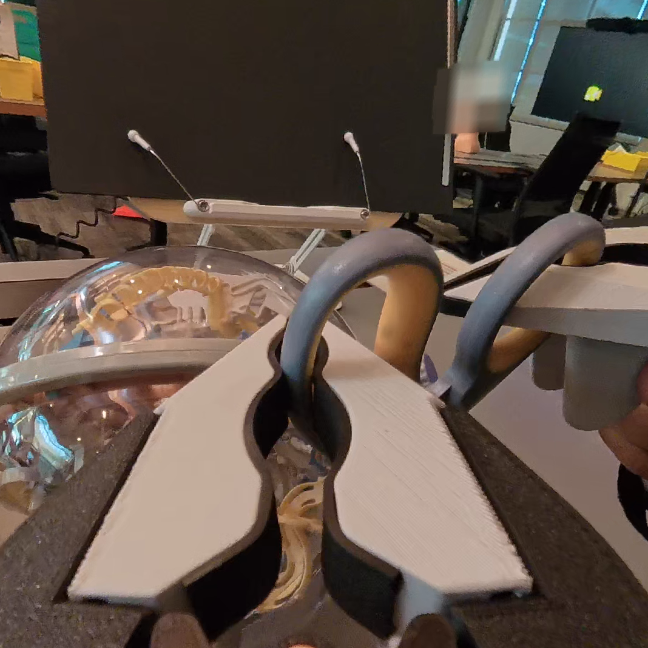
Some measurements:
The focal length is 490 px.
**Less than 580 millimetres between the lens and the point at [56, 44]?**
Yes.

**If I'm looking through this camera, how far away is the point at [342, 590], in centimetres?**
Maybe 7.2 centimetres.

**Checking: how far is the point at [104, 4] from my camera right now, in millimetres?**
I'd say 467 millimetres.

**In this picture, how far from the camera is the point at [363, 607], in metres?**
0.070 metres from the camera.

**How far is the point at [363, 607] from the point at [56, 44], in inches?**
I'd say 21.2 inches.

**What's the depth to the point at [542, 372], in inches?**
The camera is 7.5 inches from the point at [542, 372].

